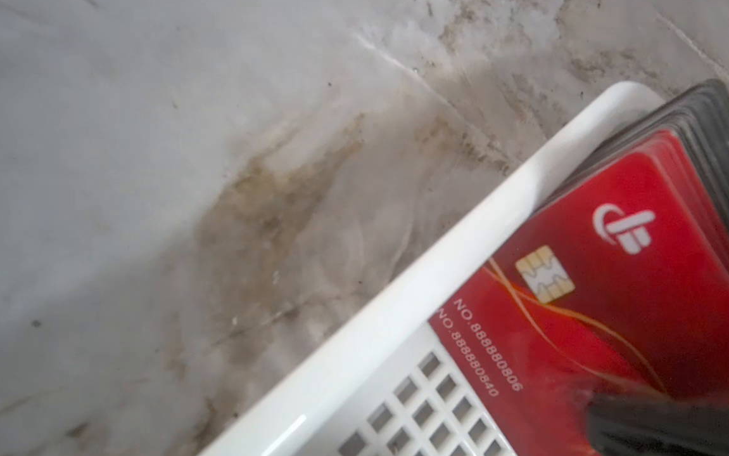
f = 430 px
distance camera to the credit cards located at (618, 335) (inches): 3.2
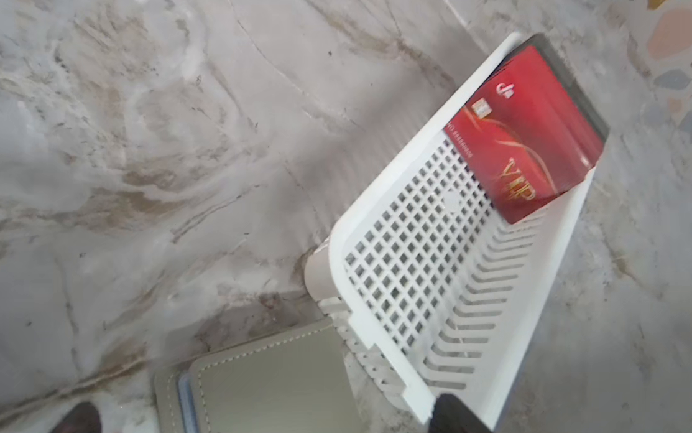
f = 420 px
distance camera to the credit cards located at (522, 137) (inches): 11.9
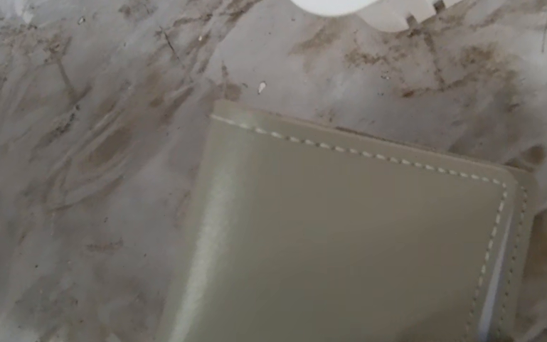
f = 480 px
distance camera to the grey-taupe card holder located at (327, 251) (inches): 3.7
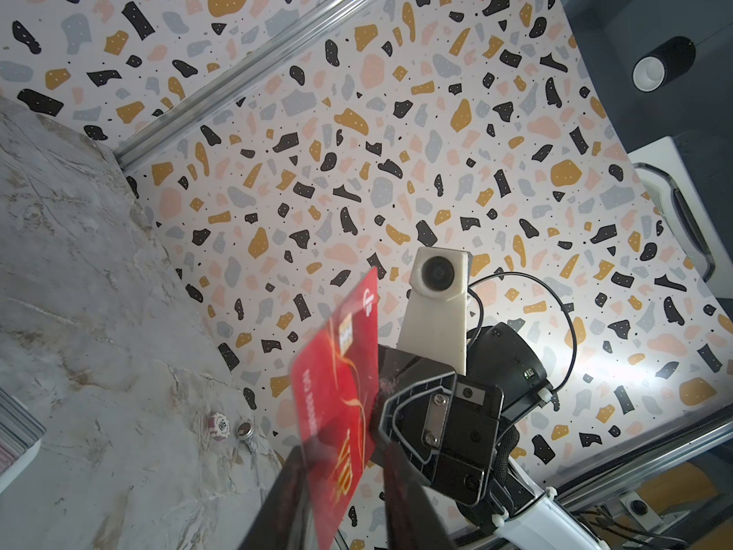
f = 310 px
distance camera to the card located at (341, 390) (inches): 3.8
